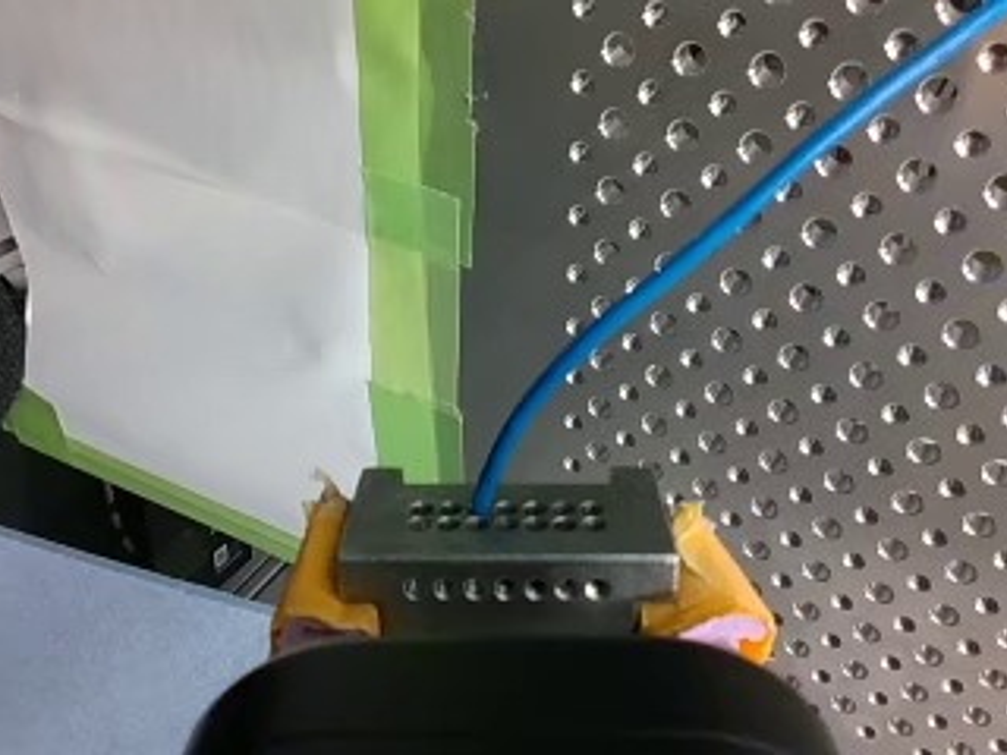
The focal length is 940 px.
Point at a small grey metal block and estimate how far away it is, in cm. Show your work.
Pixel: (552, 567)
Endpoints: (341, 552), (675, 552)
Apparent size = 675 − 341 = 334 px
Physical size ≈ 4.1 cm
Depth = focal length × physical size ÷ apparent size = 940 × 4.1 ÷ 334 = 11.5 cm
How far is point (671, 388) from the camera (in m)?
0.31
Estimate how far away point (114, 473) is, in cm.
55.3
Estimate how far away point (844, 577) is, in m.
0.31
